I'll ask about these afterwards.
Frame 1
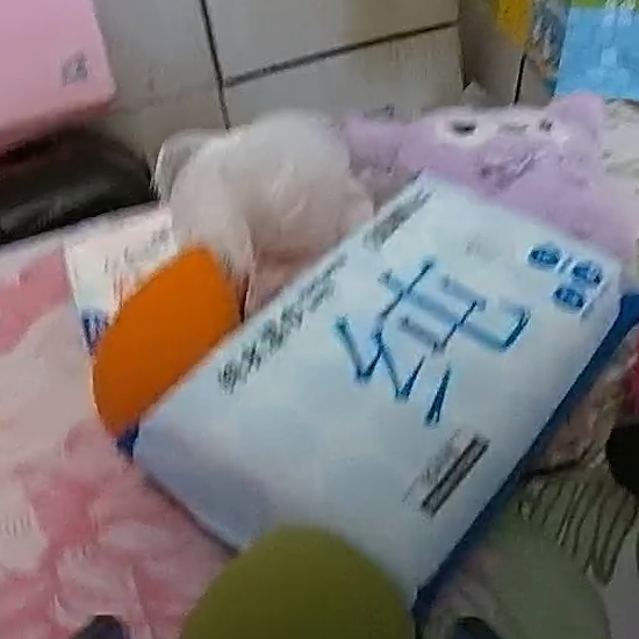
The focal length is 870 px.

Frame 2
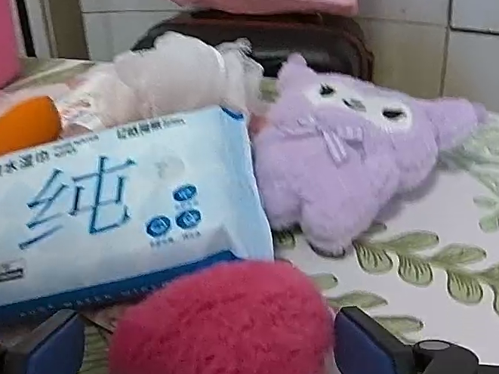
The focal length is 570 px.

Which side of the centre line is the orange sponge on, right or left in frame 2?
Left
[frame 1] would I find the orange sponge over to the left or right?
Left
